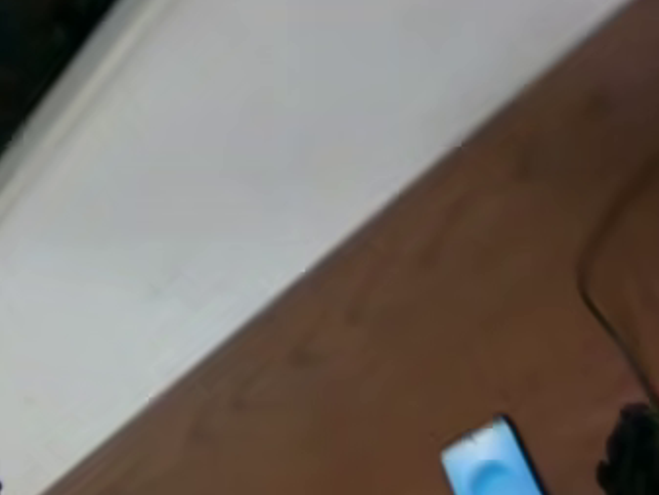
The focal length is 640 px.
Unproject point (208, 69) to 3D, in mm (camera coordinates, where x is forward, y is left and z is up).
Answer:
(586, 114, 167)

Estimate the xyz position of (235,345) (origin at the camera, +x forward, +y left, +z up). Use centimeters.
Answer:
(86.8, 13.1, -13.5)

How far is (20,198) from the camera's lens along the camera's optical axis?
0.628m

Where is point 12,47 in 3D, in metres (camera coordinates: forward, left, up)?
(1.858, 0.975, 0.615)

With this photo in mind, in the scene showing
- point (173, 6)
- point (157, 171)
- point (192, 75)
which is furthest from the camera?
point (157, 171)

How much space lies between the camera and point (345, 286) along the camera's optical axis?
30.40 inches

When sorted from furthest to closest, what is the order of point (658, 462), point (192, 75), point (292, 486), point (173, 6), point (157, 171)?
point (292, 486)
point (157, 171)
point (192, 75)
point (173, 6)
point (658, 462)

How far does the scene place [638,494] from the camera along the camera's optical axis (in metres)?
0.091

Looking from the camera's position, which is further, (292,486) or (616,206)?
(292,486)

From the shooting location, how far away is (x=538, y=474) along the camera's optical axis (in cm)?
53.9

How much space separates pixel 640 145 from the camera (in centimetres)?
60.0

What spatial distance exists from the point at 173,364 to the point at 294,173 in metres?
0.357

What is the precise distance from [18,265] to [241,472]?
35.9 cm

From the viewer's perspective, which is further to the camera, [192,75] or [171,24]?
[192,75]

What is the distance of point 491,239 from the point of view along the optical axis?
66.3 cm

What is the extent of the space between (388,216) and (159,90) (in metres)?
0.314

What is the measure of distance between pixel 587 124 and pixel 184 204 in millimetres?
419

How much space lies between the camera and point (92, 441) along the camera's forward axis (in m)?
0.968

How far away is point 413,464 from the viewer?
24.31 inches

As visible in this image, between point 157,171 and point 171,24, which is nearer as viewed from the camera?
point 171,24

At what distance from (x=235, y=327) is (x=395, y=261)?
10.07 inches

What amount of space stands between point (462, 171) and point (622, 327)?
0.827ft

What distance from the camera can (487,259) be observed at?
655 millimetres
